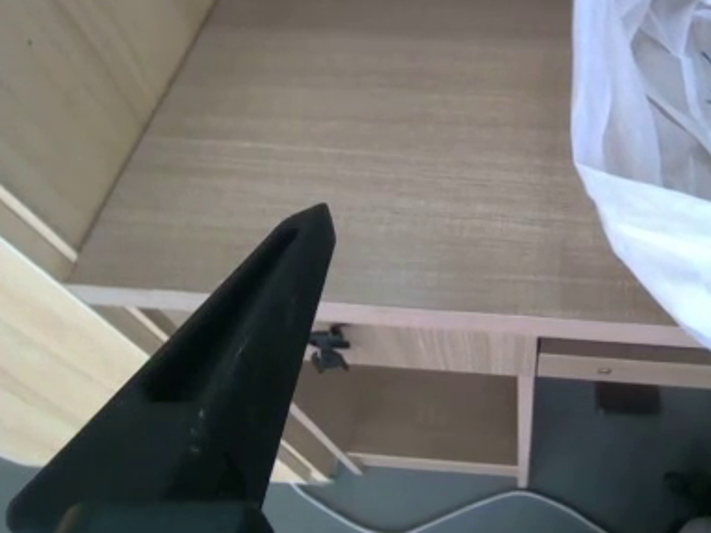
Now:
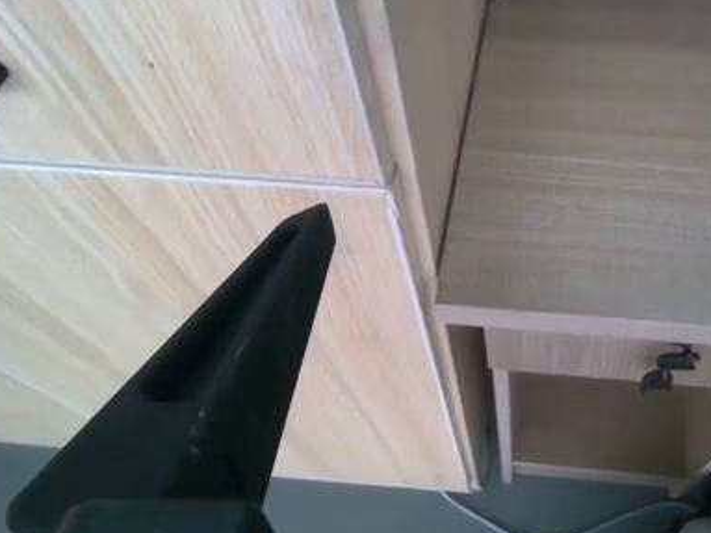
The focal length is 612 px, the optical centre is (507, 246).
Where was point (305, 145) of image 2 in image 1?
out of view
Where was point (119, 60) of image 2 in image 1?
out of view
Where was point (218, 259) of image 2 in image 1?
out of view
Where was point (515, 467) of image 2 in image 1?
[355, 458]
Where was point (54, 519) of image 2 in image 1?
on the gripper
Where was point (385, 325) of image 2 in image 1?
[50, 307]
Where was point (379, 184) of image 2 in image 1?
out of view
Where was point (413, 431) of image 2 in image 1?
hidden
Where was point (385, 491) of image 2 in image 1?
hidden
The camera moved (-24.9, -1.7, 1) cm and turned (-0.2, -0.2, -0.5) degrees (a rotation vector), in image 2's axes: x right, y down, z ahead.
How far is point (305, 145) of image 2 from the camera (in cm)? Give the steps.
Match in image 1: out of view, so can't triangulate
Depth by eye ≈ 28.2 cm
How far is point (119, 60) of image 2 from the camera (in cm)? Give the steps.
Match in image 1: out of view, so can't triangulate
Depth by eye ≈ 24.6 cm
